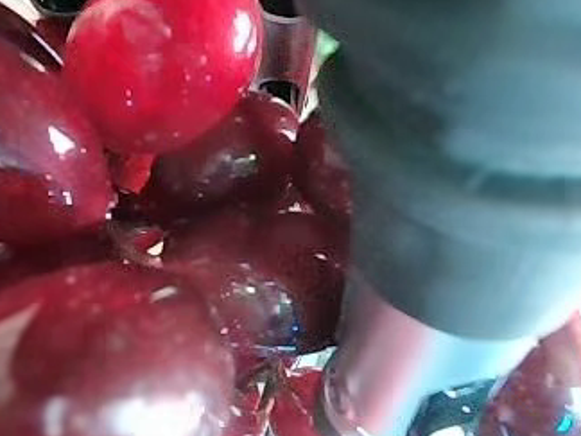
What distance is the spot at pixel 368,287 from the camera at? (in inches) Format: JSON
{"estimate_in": 3.1}
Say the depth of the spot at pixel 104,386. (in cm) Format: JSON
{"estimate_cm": 6.6}
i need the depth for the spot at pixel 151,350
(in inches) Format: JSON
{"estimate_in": 2.8}
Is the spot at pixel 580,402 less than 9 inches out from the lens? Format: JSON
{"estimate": true}
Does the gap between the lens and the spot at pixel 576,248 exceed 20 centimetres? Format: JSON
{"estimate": false}
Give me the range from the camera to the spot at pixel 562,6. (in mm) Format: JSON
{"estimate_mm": 52}
